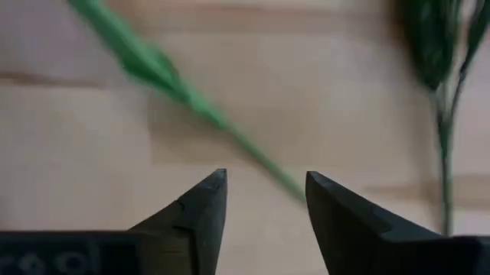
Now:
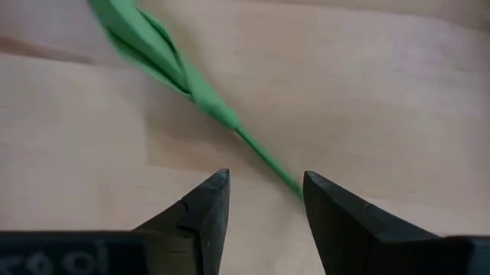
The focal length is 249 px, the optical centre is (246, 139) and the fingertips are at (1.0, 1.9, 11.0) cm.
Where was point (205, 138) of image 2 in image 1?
[201, 138]
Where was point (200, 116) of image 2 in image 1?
[196, 121]
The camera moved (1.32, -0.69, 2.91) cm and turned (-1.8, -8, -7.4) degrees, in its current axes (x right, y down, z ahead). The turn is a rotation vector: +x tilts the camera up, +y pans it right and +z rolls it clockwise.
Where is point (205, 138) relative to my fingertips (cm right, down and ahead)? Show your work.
Match in image 1: (201, 138)
Lens distortion: small
Without the rotation = (201, 138) rotated by (1.8, 8, 7.4) degrees = (237, 127)
Disparity in x = 237 − 205 = 32 px
Pixels from centre = 237 − 246 = -9 px
Depth = (focal length × move right − pixels from centre × move ahead) / disparity = (249 × 1.32 − (-9) × 2.91) / 32 = (328.68 − (-26.19)) / 32 = 354.87 / 32 = 11.1 cm
Right of the camera = (x − centre x) × depth / focal length = (205 − 246) × 11.1 / 249 = -1.8 cm
Down from the camera = (y − centre y) × depth / focal length = (138 − 139) × 11.1 / 249 = 0.0 cm
Offset = (right, down, depth) − fingertips = (-1.8, 0.0, 11.1) − (1.0, 1.9, 11.0) = (-2.8, -1.9, 0.1) cm
Would closing now pinch that exact spot? maybe
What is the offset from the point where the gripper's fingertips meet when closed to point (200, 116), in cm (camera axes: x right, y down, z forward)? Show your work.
Match in image 1: (196, 121)
Lens distortion: small
Without the rotation = (196, 121) rotated by (1.8, 8, 7.4) degrees = (234, 110)
Disparity in x = 234 − 200 = 34 px
Pixels from centre = 234 − 246 = -12 px
Depth = (focal length × move right − pixels from centre × move ahead) / disparity = (249 × 1.32 − (-12) × 2.91) / 34 = (328.68 − (-34.92)) / 34 = 363.6 / 34 = 10.7 cm
Right of the camera = (x − centre x) × depth / focal length = (200 − 246) × 10.7 / 249 = -2.0 cm
Down from the camera = (y − centre y) × depth / focal length = (116 − 139) × 10.7 / 249 = -1.0 cm
Offset = (right, down, depth) − fingertips = (-2.0, -1.0, 10.7) − (1.0, 1.9, 11.0) = (-3.0, -2.9, -0.3) cm
Would closing now pinch that exact spot? no
